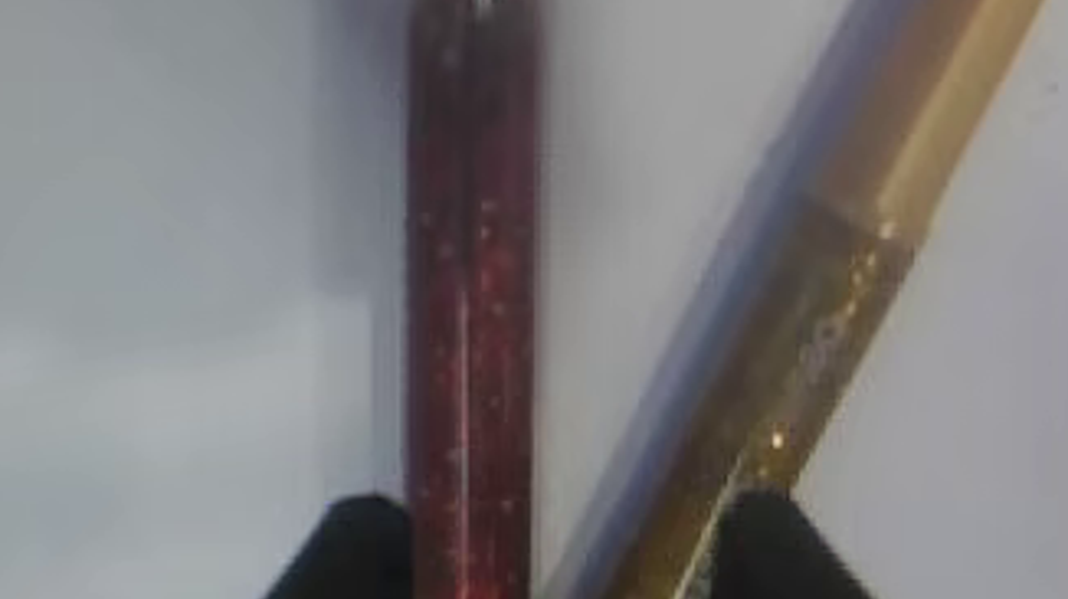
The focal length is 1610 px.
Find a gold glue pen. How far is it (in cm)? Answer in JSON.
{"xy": [945, 8], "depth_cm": 16.6}
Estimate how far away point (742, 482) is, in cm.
17.7
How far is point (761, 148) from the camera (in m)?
0.176
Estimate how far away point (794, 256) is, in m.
0.173
